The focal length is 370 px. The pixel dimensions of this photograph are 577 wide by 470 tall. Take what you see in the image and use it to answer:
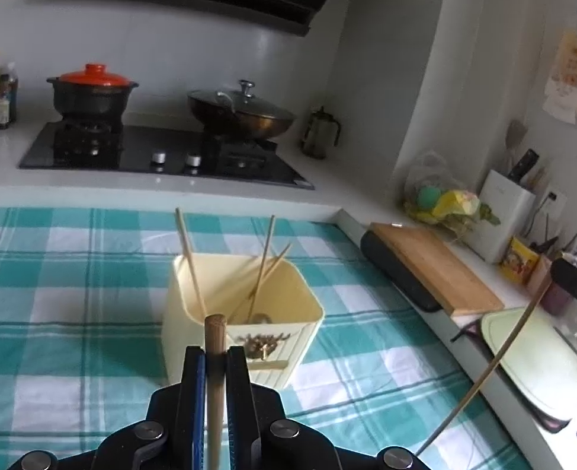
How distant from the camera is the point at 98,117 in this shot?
0.82m

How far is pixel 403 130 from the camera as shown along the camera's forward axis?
3.481 feet

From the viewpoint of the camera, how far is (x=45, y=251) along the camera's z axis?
523 millimetres

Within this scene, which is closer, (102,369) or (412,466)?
(412,466)

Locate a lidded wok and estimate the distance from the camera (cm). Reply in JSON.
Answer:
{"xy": [243, 108], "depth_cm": 92.2}

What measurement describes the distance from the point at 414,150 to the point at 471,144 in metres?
0.20

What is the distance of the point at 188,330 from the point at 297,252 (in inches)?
18.21

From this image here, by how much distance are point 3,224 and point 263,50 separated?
1.06 metres

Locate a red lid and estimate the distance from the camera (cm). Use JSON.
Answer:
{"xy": [94, 77], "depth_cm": 77.3}

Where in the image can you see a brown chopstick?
(212, 423)

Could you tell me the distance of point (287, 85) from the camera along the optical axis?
133.4 centimetres

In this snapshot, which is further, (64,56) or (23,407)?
(64,56)

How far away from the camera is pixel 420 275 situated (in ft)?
2.35

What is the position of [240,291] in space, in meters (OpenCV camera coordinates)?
(-0.063, 0.074, 0.480)

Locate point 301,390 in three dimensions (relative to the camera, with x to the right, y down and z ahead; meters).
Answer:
(0.023, 0.206, 0.461)

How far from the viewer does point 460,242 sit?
1.06 meters

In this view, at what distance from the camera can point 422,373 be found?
56.7 cm

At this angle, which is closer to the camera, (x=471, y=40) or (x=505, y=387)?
(x=505, y=387)

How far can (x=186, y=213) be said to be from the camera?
30.18 inches

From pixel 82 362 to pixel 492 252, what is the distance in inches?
42.45
